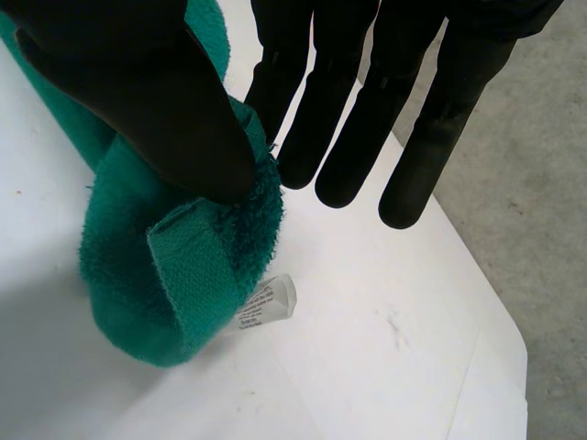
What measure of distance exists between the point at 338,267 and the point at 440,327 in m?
0.183

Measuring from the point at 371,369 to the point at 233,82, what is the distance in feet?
1.050

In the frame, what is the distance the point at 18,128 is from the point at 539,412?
898 mm

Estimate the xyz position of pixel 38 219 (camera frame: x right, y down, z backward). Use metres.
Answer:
(-0.135, 0.001, -0.193)

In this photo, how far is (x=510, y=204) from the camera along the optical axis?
24.84 inches

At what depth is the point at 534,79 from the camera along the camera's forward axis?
0.571 metres

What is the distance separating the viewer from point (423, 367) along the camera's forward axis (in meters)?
0.375

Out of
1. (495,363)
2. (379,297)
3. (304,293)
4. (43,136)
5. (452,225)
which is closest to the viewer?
(43,136)

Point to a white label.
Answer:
(267, 304)

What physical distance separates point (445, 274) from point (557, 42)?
0.393 m

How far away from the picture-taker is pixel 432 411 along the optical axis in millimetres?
349

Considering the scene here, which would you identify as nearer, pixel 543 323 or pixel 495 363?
pixel 495 363

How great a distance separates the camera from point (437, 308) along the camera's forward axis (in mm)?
464

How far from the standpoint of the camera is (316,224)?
368 millimetres

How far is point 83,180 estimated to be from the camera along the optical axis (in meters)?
0.221

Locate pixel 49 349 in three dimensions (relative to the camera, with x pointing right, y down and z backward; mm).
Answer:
(-114, 63, -169)

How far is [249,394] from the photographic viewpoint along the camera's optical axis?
228 millimetres

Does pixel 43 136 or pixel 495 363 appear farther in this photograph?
pixel 495 363
